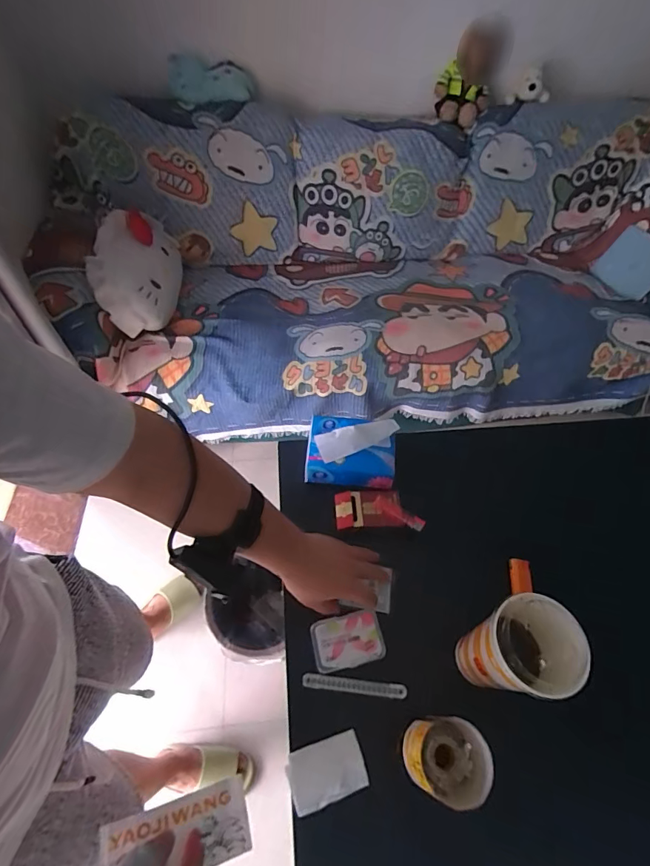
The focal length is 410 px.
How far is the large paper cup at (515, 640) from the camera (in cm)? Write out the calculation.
Endpoints: (454, 649), (590, 649)
True span ≈ 14.5 cm
Span in the image = 590 - 454 = 136 px
Distance = focal length * true span / span in the image = 410 * 14.5 / 136 = 43.7 cm
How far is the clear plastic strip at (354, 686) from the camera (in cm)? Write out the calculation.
Endpoints: (302, 679), (407, 693)
True span ≈ 13.1 cm
Span in the image = sqrt((407 - 302)^2 + (693 - 679)^2) = 106 px
Distance = focal length * true span / span in the image = 410 * 13.1 / 106 = 50.7 cm
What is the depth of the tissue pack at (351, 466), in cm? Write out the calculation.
Endpoints: (306, 452), (395, 452)
True span ≈ 13.9 cm
Span in the image = 395 - 306 = 89 px
Distance = focal length * true span / span in the image = 410 * 13.9 / 89 = 64.0 cm
